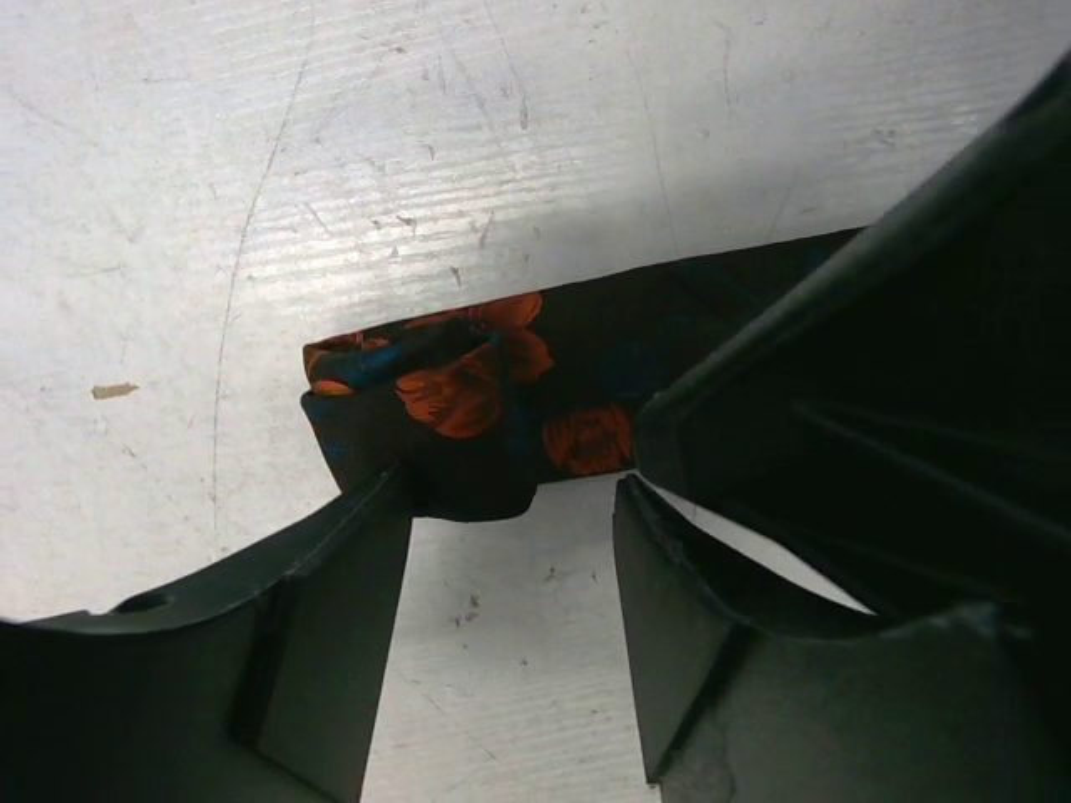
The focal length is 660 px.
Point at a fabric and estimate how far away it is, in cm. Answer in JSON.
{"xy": [511, 393], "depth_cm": 14.7}
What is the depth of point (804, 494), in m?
0.09
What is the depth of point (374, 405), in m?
0.14
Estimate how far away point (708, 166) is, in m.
0.16
